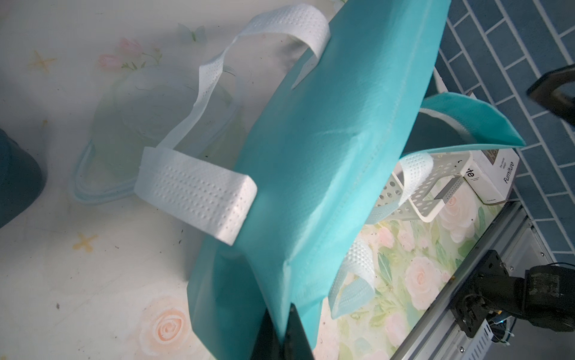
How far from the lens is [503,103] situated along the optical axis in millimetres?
518

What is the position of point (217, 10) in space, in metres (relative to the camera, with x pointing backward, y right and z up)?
(-0.345, -0.109, 0.292)

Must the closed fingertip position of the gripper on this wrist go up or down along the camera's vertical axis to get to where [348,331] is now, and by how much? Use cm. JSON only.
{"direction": "down", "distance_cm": 15.1}

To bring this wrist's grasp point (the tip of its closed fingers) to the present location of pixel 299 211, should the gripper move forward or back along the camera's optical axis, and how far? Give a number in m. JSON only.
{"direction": "back", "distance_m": 0.021}

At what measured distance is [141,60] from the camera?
28.6cm

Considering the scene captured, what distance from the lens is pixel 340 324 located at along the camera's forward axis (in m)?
0.312

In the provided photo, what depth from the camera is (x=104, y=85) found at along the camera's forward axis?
10.40 inches

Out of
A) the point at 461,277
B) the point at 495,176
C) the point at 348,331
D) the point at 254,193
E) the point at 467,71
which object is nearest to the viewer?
the point at 254,193

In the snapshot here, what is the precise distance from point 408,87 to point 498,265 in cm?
59.9

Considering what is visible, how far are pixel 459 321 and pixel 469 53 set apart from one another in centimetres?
60.6

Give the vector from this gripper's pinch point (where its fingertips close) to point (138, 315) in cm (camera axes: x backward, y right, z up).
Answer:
(-13.5, -16.4, -8.1)

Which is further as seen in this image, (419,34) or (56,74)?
(56,74)

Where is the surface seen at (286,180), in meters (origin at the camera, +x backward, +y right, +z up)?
(-0.081, 0.002, 0.004)

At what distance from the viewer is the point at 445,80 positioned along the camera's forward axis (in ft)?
1.917

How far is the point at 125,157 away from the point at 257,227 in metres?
0.264

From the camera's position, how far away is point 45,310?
8.09 inches

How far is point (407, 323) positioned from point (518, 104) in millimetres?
577

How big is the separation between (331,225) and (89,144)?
1.021 ft

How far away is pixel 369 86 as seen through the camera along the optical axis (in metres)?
0.085

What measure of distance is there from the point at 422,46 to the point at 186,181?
12.2 cm

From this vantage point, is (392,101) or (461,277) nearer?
(392,101)

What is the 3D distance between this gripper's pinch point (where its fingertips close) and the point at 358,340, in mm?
304

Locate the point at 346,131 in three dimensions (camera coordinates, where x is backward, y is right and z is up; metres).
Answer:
(-0.081, 0.026, 0.023)

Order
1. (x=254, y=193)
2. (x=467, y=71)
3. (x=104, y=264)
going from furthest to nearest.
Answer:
(x=467, y=71)
(x=104, y=264)
(x=254, y=193)

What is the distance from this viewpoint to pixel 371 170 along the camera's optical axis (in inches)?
3.35

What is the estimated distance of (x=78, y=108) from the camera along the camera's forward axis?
0.249m
